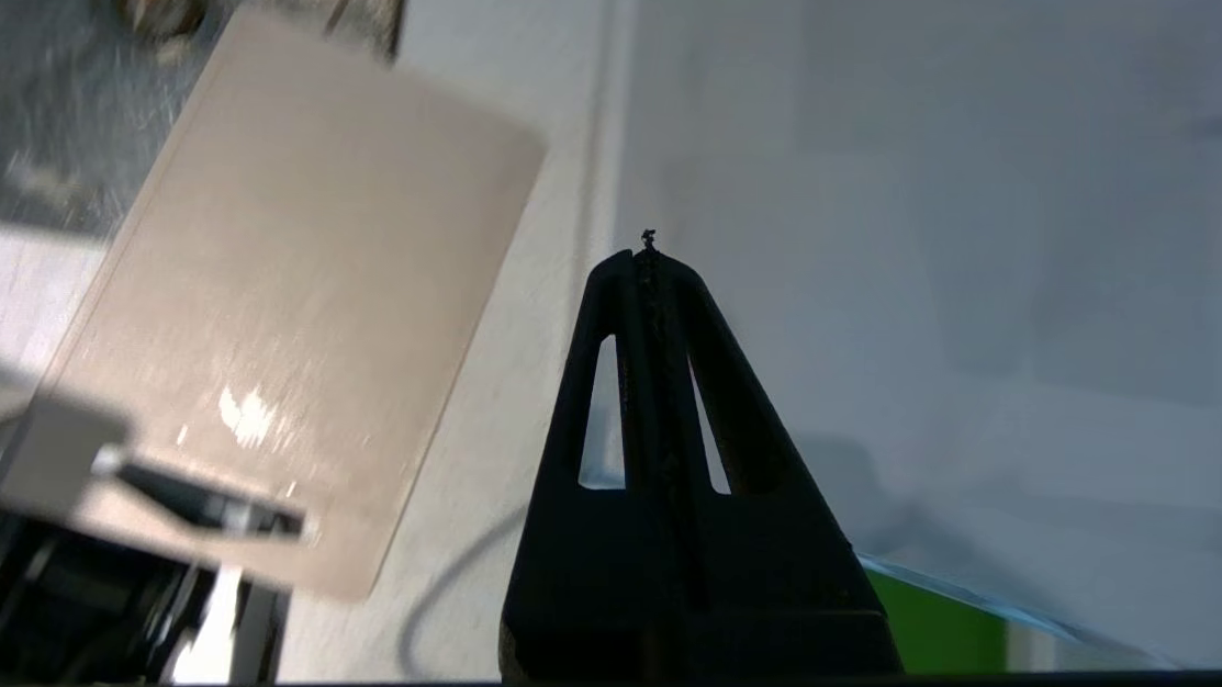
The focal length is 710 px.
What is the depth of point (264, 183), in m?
0.516
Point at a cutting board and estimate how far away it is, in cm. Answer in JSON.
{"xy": [258, 361], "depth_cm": 49.8}
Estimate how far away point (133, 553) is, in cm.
47.3
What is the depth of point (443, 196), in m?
0.547
